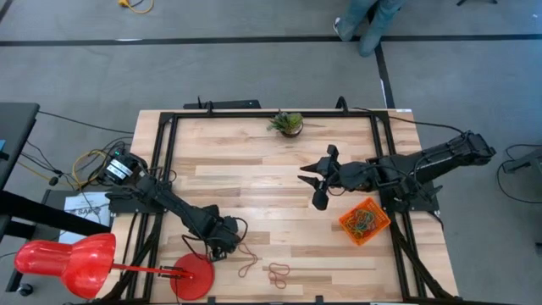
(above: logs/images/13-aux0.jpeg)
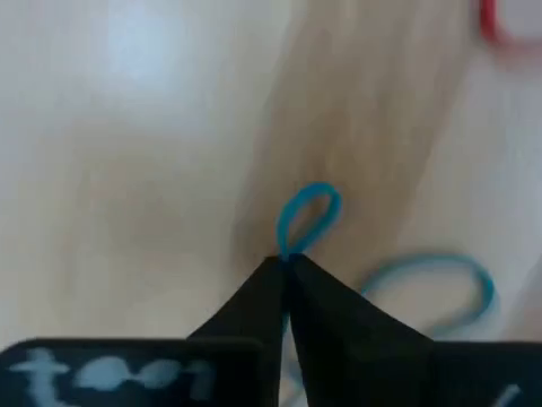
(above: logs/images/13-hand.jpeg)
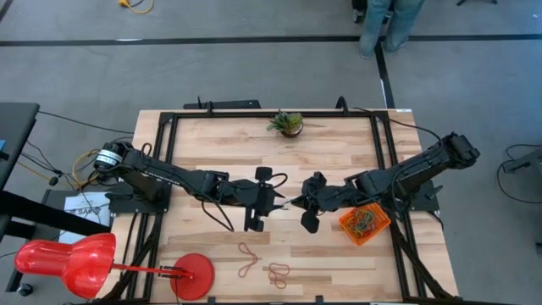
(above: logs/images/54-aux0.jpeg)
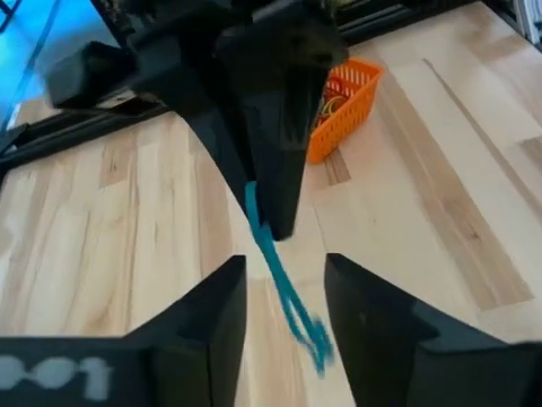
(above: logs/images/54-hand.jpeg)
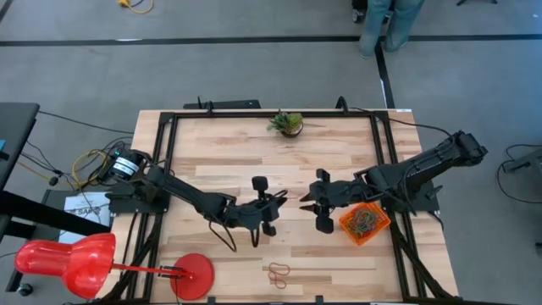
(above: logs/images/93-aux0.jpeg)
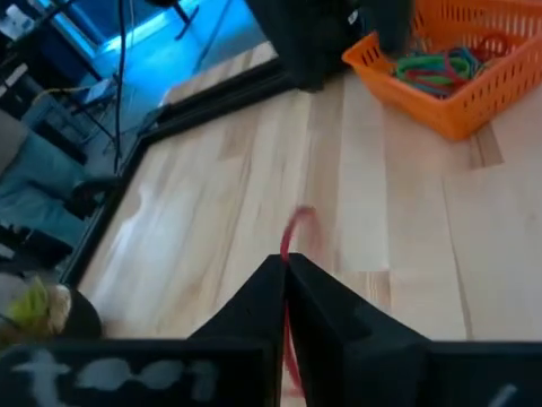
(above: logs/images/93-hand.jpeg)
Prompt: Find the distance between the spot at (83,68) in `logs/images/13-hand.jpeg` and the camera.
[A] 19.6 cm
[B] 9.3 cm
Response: B

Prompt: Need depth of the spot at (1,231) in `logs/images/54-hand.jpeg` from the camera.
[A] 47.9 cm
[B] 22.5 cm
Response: A

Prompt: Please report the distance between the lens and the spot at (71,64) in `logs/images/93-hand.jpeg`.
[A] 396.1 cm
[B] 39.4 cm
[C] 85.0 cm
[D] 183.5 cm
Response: A

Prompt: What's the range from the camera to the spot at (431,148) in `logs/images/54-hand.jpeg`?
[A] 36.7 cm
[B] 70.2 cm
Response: A

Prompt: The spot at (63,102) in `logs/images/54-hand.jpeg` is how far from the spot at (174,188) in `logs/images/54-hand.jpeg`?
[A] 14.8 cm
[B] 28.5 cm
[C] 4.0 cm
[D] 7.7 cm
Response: B

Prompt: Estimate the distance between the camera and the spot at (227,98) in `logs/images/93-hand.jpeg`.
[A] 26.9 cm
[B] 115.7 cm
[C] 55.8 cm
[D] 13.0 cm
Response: C

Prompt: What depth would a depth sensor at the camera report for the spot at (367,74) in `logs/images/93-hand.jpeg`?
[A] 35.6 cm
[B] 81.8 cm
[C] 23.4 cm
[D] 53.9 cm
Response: A

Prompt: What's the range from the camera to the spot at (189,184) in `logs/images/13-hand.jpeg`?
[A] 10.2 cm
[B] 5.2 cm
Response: A

